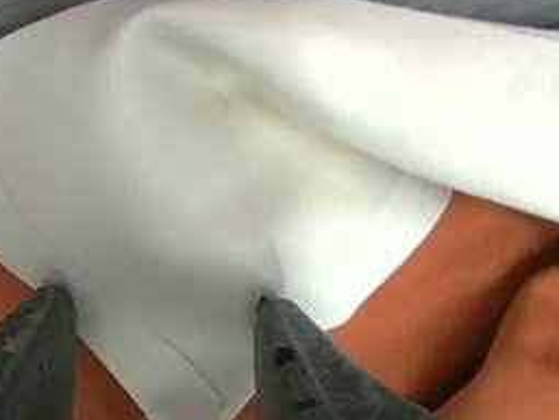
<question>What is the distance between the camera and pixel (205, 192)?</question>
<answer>0.142 meters.</answer>
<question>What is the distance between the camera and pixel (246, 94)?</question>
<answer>0.137 meters.</answer>
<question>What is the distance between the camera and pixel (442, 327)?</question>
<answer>0.158 meters.</answer>
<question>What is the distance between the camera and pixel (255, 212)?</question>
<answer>0.144 meters.</answer>
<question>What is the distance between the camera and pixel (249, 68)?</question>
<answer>0.133 meters.</answer>
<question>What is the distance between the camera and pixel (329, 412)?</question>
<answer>0.095 meters.</answer>
